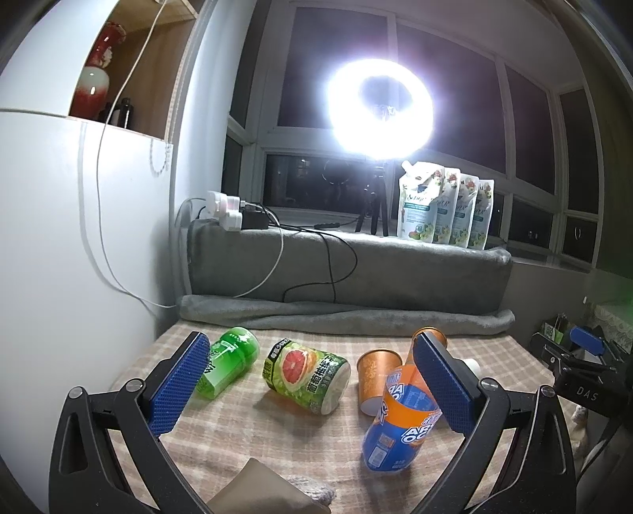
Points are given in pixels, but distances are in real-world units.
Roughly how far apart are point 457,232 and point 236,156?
3.270ft

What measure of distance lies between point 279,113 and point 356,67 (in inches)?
29.21

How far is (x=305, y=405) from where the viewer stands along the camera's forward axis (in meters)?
0.259

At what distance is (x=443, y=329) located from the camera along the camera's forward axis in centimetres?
47.6

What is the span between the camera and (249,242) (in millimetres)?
489

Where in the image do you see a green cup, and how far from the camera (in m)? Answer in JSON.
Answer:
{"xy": [226, 362], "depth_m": 0.294}

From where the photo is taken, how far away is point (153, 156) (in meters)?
0.377

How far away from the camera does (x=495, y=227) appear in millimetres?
1241

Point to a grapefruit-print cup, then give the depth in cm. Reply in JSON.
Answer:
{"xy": [307, 376], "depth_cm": 26.3}

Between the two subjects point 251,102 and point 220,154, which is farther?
point 251,102

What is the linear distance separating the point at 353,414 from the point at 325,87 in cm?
136.9

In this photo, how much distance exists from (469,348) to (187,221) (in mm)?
720

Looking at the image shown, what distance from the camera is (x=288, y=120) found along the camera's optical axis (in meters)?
1.093

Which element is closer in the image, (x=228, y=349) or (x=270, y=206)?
(x=228, y=349)

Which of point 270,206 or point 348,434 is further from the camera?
point 270,206

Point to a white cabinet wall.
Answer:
(79, 257)

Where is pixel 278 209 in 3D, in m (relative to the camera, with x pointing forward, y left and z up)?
(1.226, 0.171, 0.275)

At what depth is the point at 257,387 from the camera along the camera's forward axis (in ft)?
1.032

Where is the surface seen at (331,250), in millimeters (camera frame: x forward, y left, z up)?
(489, -40, 25)

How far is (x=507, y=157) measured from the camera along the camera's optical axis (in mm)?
1105
